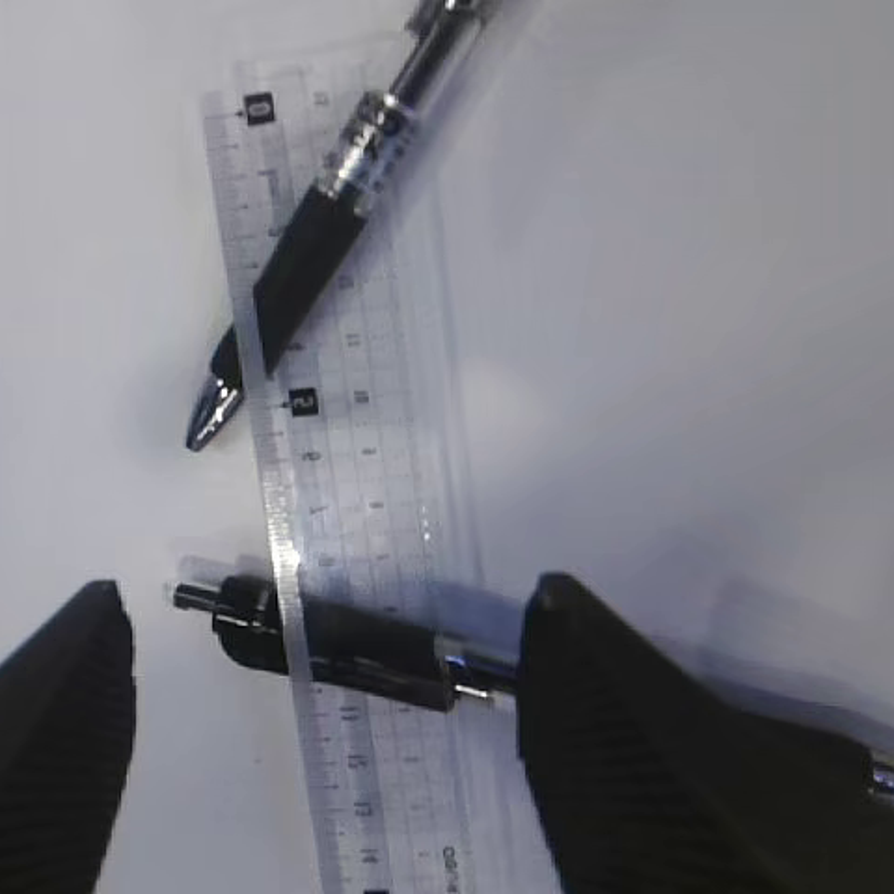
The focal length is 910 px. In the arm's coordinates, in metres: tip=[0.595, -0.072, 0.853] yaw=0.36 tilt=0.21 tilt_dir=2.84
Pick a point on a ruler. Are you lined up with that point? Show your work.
Ruler: at (351, 447)
Where the gripper would land: (360, 464)
Offset right in the image ≈ -0.002 m
Offset up in the image ≈ 0.004 m
Image right, in the arm's axes = (cos(yaw), sin(yaw)) = (cos(0.36), sin(0.36)) = (0.936, 0.352)
Image up, in the arm's axes = (-sin(yaw), cos(yaw)) = (-0.352, 0.936)
Move = offset right × image right + offset up × image up = -0.002 × (0.936, 0.352) + 0.004 × (-0.352, 0.936) = (-0.003, 0.003) m
New position = tip + move = (0.595, -0.072) + (-0.003, 0.003) = (0.592, -0.069) m
Distance to move = √((-0.003)² + 0.003²) = 0.004 m
Lined up (within 0.02 m)? 0.004 < 0.02, so yes
